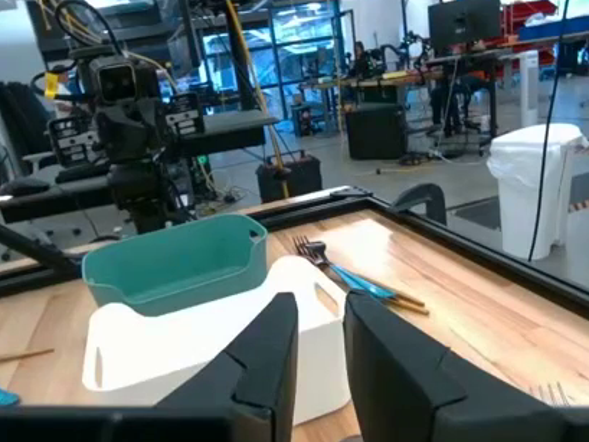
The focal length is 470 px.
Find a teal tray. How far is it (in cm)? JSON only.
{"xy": [176, 268], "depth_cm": 61.6}
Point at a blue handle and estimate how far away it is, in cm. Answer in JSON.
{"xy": [0, 396], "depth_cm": 44.1}
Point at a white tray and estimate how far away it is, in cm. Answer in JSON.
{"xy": [147, 353], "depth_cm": 41.3}
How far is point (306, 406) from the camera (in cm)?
34.0
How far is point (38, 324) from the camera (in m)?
0.585
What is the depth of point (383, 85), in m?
4.671
